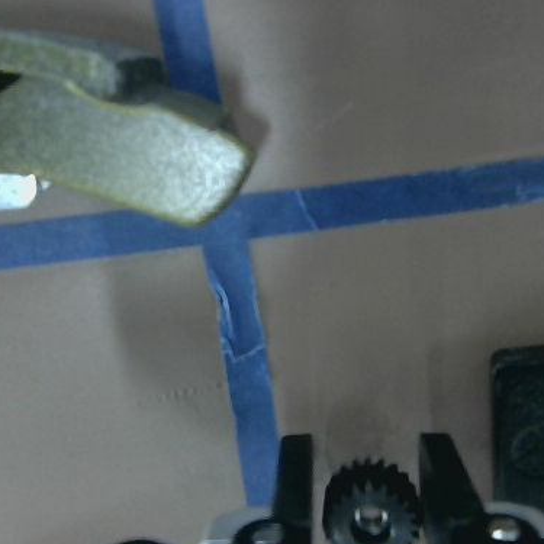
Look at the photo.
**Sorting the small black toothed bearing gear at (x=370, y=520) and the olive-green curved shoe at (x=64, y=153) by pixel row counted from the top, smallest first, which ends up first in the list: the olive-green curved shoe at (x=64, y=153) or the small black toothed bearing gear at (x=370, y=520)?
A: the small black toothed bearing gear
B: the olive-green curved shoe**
B: the olive-green curved shoe

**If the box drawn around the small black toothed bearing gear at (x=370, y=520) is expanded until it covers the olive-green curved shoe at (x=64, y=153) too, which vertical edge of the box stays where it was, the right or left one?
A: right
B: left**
A: right

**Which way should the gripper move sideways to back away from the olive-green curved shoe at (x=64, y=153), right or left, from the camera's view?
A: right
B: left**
A: right

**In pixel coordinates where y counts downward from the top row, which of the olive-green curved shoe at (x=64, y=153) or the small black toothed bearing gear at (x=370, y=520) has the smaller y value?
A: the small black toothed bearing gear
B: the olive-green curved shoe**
B: the olive-green curved shoe

